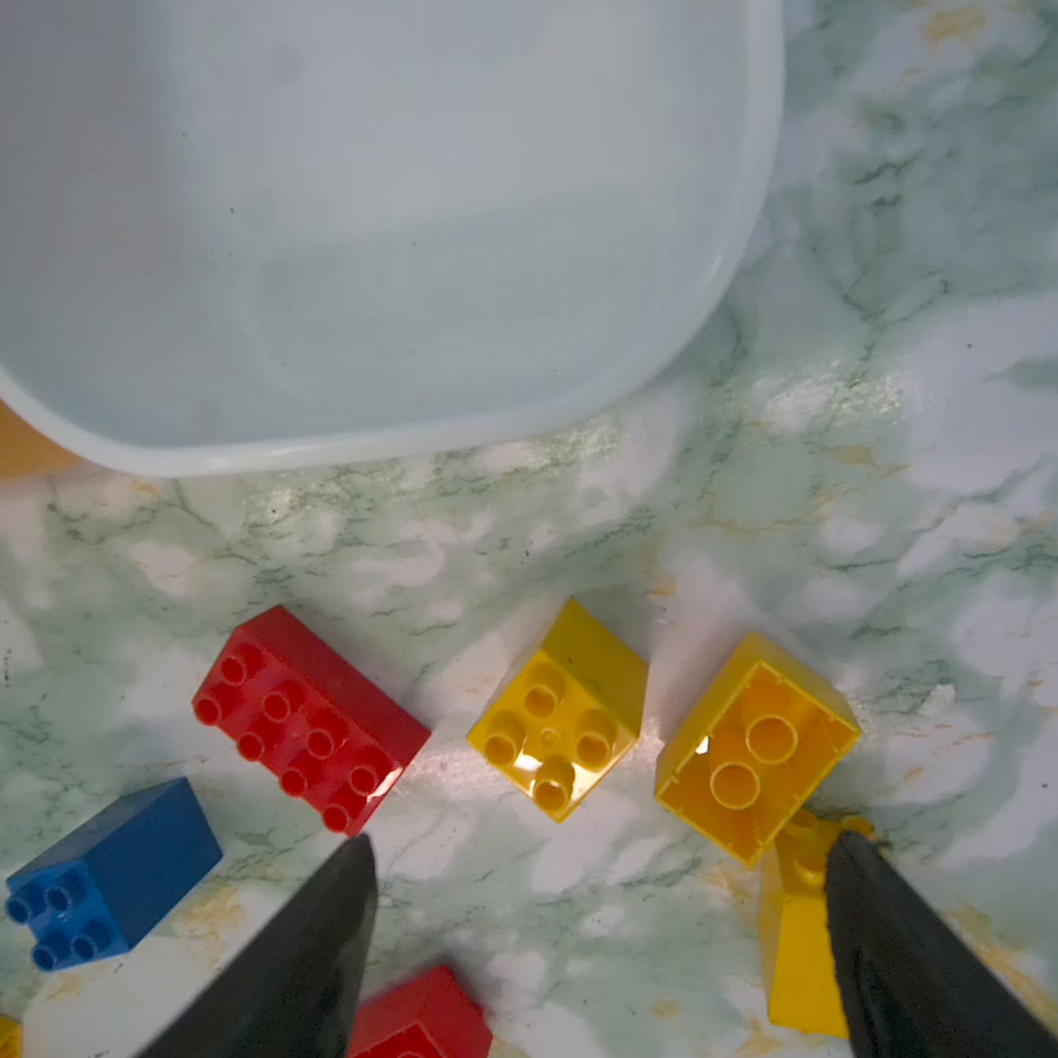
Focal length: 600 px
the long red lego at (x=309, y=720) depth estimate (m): 0.180
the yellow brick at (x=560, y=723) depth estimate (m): 0.145
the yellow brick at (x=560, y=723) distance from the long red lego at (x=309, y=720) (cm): 8.5
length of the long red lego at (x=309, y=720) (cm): 6.1
